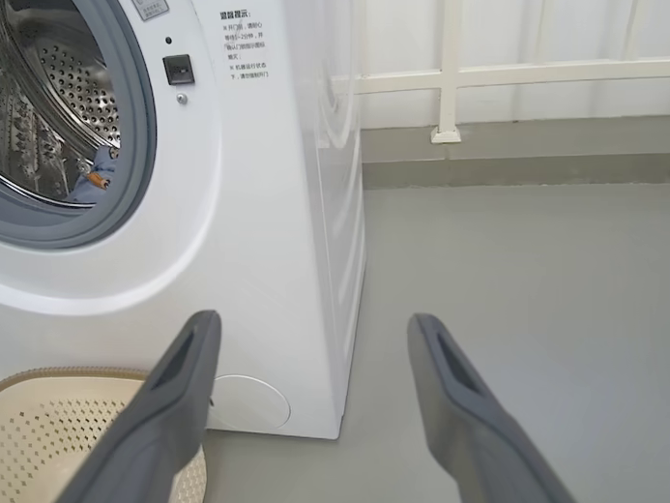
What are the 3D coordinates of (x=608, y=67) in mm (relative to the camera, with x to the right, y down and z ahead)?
(578, -391, 1036)

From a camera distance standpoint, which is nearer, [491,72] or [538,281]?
[538,281]

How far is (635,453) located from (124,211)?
0.60 metres

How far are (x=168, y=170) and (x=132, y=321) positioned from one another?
188mm

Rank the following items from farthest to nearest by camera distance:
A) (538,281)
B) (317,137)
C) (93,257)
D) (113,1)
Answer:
(538,281)
(93,257)
(317,137)
(113,1)

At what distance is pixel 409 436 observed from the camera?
58.8 cm

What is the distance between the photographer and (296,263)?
431 mm

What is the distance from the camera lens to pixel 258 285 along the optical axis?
45.2cm

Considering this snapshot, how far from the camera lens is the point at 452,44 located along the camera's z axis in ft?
3.32

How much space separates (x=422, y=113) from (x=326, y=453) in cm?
86.8

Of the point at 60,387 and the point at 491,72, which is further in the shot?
the point at 491,72

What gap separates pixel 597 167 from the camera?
103.4 cm

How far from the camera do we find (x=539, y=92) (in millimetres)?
1162

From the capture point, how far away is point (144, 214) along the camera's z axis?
1.469 ft

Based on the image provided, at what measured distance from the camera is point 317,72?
1.347ft

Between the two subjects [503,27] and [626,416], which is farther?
[503,27]

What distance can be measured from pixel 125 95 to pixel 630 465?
24.80 inches

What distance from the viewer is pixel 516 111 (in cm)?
119.3

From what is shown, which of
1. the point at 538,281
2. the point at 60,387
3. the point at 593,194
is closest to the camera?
the point at 60,387

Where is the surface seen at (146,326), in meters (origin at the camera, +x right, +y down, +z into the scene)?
(-0.207, 0.082, 0.506)

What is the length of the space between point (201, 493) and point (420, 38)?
968 millimetres

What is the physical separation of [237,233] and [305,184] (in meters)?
0.08

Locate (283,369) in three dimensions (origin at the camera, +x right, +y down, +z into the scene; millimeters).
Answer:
(-57, 129, 516)
